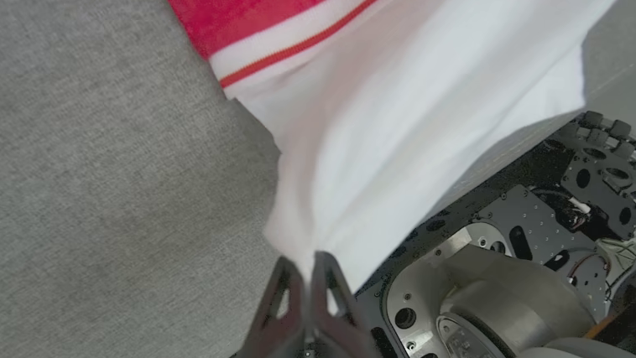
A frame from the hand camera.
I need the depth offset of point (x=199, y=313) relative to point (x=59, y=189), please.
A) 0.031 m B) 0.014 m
A) 0.031 m
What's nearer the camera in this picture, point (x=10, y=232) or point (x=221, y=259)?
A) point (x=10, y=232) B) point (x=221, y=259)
A) point (x=10, y=232)
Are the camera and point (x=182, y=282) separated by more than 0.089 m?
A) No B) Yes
B) Yes
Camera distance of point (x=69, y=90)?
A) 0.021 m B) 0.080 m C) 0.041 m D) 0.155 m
D) 0.155 m
